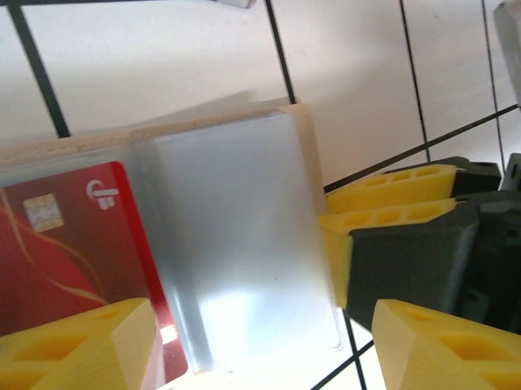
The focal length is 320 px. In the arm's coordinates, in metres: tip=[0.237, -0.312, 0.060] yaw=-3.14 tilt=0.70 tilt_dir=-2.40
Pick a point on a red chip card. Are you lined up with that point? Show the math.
Red chip card: at (58, 260)
Where the gripper would land, going straight down: (207, 280)
Error right in the picture ≈ -0.052 m
Error up in the picture ≈ 0.013 m
Picture right, in the arm's axes = (cos(yaw), sin(yaw)) = (cos(-3.14), sin(-3.14)) = (-1.000, -0.002)
Picture up, in the arm's axes = (-sin(yaw), cos(yaw)) = (0.002, -1.000)
Move = error right × picture right + error up × picture up = -0.052 × (-1.000, -0.002) + 0.013 × (0.002, -1.000) = (0.052, -0.013) m
Goal = tip + move = (0.237, -0.312) + (0.052, -0.013) = (0.289, -0.325) m
Distance to move = √(0.052² + (-0.013)²) = 0.054 m
Lined up (within 0.02 m)? 0.054 ≥ 0.02, so no
